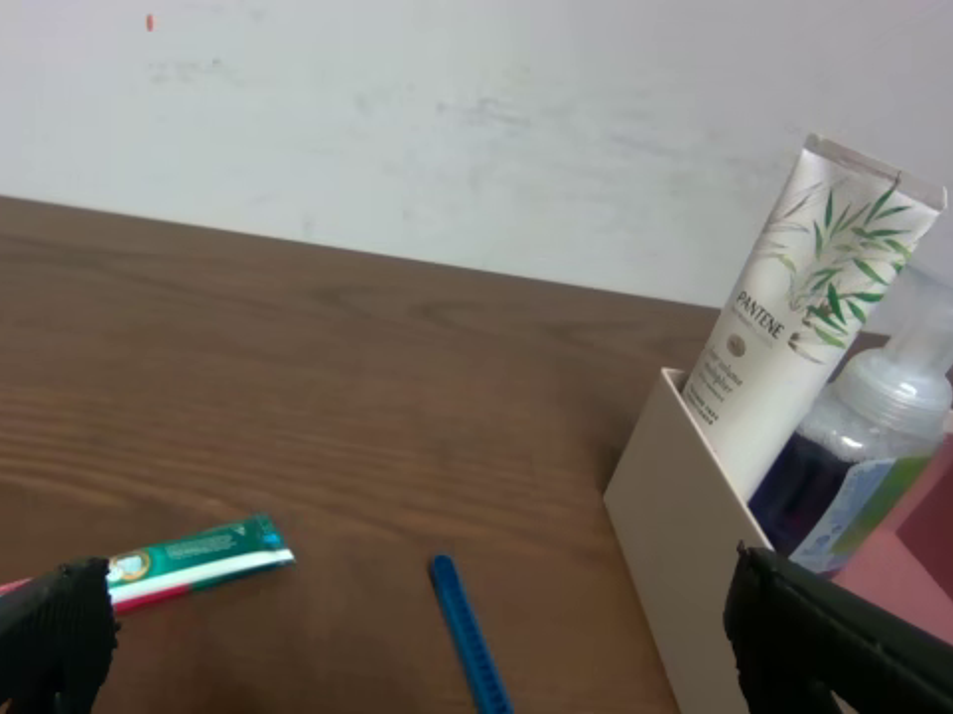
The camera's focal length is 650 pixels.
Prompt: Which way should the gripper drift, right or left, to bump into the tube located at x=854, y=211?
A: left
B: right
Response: B

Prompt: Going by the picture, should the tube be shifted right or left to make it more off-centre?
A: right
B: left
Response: A

